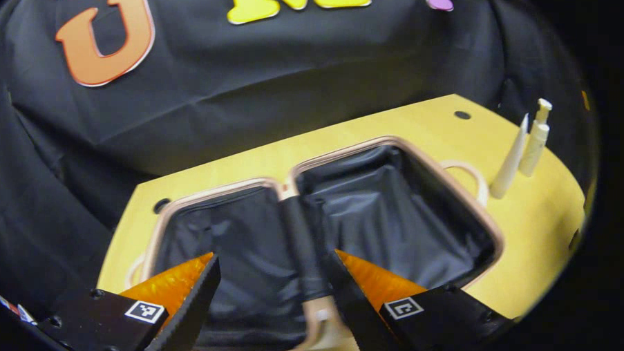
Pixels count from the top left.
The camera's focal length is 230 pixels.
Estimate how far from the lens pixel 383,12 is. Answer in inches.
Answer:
15 in from the camera.
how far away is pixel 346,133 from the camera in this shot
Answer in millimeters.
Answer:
Roughly 537 mm.
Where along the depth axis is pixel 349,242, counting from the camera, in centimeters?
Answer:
The camera is 28 cm from pixel 349,242.
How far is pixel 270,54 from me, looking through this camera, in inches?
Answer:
The camera is 16 in from pixel 270,54.
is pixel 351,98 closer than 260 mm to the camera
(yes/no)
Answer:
no
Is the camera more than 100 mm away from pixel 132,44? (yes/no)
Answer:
yes
